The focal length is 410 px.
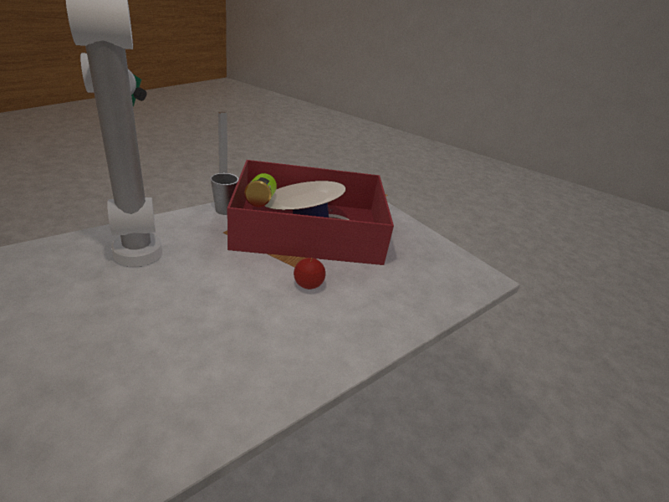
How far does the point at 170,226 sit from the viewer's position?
109.0 cm

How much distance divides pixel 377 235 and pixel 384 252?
0.054 m

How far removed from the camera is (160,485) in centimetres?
56.6

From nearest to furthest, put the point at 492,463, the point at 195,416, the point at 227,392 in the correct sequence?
the point at 195,416 < the point at 227,392 < the point at 492,463

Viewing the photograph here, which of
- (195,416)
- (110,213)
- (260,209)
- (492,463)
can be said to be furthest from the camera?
(492,463)

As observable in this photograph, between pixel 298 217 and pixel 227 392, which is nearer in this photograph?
pixel 227 392

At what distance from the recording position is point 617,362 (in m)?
1.955

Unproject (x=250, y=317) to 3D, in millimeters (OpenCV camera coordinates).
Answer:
(-173, 137, 854)

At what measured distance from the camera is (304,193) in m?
1.173

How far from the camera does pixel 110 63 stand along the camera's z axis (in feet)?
2.326

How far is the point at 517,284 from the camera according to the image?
108.7 centimetres

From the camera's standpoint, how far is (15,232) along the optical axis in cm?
215.3

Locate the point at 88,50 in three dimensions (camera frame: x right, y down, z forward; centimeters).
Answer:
(-41.6, -33.8, 69.9)

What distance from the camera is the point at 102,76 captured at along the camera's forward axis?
717 mm

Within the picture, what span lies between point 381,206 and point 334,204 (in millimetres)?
200

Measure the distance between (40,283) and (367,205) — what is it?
0.868m

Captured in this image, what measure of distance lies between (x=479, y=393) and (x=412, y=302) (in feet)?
3.129

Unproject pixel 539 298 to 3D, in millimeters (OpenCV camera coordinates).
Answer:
(1140, 262, 2300)

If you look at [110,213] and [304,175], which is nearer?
[110,213]

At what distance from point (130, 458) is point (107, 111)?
585mm

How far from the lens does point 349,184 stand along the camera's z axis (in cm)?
126.6

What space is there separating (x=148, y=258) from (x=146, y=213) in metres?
0.109
